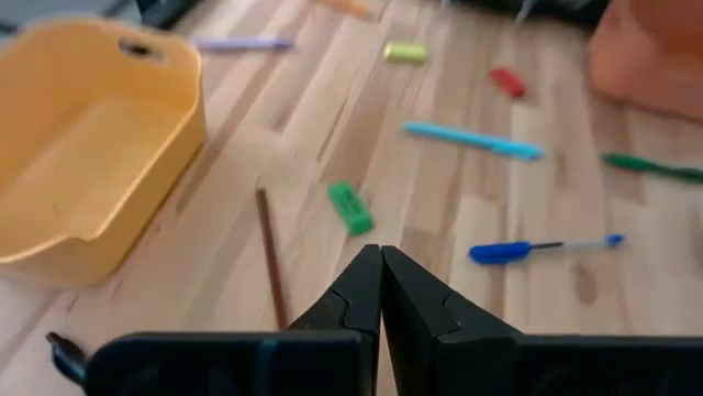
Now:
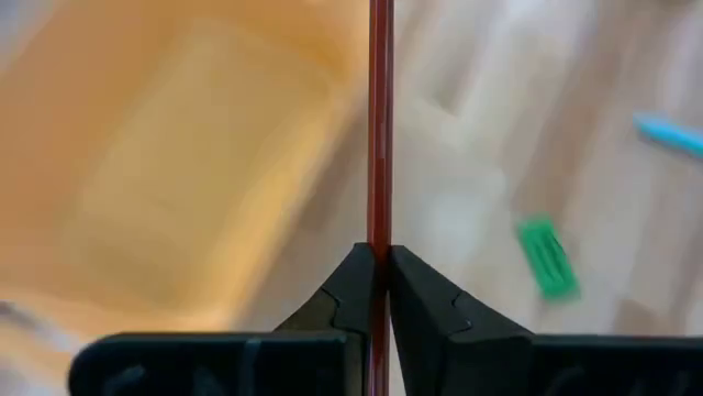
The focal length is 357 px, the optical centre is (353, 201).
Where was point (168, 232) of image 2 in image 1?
[57, 222]
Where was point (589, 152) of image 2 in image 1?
[376, 143]
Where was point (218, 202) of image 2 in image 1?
[100, 198]
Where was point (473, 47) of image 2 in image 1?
[295, 94]
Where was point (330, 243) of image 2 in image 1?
[188, 216]
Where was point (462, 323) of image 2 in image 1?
on the gripper
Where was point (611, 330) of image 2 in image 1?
[400, 247]
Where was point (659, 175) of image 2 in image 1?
[424, 152]
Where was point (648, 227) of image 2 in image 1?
[420, 181]
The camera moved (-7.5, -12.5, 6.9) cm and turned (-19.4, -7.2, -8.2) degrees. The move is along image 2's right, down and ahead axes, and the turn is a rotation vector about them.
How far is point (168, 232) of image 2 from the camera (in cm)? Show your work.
Same point in image 1: (57, 222)
Lens distortion: small
Without the rotation = (57, 222) rotated by (19.4, 7.2, 8.2) degrees = (121, 64)
Shift in y = 64 − 232 = -168 px
Pixels from centre = 64 − 201 = -137 px
Depth = (focal length × move down − pixels from centre × move ahead) / shift = (357 × (-12.5) − (-137) × 6.9) / (-168) = (-4462.5 − (-945.3)) / (-168) = -3517.2 / (-168) = 20.9 cm
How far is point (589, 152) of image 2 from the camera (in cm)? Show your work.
Same point in image 1: (376, 143)
Lens distortion: small
Without the rotation = (376, 143) rotated by (19.4, 7.2, 8.2) degrees = (447, 12)
Shift in x = 447 − 589 = -142 px
Pixels from centre = 447 − 353 = 94 px
Depth = (focal length × move right − pixels from centre × move ahead) / shift = (357 × (-7.5) − 94 × 6.9) / (-142) = (-2677.5 − 648.6) / (-142) = -3326.1 / (-142) = 23.4 cm
